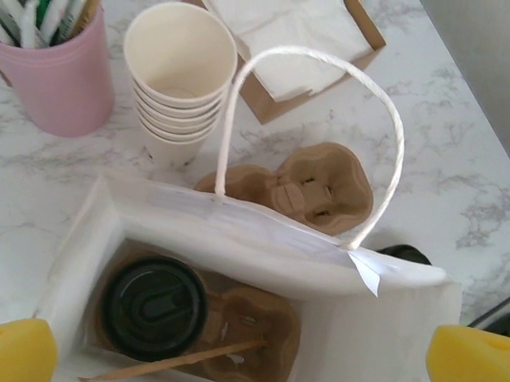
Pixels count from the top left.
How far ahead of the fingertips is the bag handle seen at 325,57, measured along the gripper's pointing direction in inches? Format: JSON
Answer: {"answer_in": 5}
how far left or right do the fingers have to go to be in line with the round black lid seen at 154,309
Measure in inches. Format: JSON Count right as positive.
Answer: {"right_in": -3}
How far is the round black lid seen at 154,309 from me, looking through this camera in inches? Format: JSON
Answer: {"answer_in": 12}
